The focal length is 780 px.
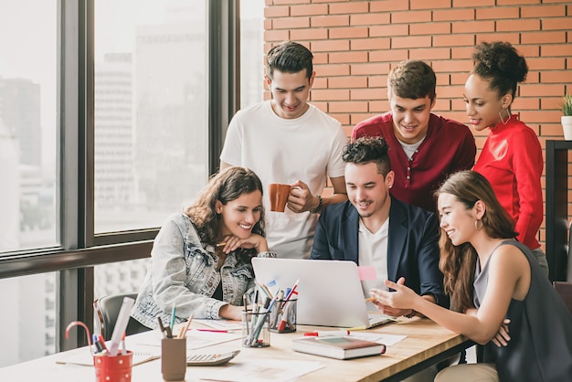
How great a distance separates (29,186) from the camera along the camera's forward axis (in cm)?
373

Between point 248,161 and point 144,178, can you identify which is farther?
point 144,178

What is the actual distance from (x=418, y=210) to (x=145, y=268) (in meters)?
2.00

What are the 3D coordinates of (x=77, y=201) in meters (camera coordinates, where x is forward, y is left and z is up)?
(3.90, 1.04, -0.05)

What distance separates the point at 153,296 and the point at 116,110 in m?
1.64

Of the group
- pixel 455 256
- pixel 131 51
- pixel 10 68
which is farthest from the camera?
pixel 131 51

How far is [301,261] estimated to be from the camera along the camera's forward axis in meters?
2.74

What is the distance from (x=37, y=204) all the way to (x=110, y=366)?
2071mm

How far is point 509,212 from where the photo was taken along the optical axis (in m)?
3.39

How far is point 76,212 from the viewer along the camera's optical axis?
3908 millimetres

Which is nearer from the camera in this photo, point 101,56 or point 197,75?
point 101,56

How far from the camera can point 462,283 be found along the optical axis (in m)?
2.94

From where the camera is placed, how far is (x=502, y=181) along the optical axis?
340cm

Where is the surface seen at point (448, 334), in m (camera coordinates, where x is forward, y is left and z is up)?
(2.70, -0.56, -0.49)

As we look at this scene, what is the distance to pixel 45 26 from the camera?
3.84m

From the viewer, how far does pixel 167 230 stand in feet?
10.1

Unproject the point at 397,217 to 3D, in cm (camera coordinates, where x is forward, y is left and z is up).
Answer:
(319, -45, -11)

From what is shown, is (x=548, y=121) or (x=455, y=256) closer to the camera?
(x=455, y=256)

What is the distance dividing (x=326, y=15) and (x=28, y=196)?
2.50 m

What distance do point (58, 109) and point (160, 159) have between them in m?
0.96

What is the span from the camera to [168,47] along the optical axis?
4.86 metres

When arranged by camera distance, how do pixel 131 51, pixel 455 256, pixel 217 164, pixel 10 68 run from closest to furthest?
pixel 455 256 < pixel 10 68 < pixel 131 51 < pixel 217 164

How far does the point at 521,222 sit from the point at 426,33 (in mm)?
2077
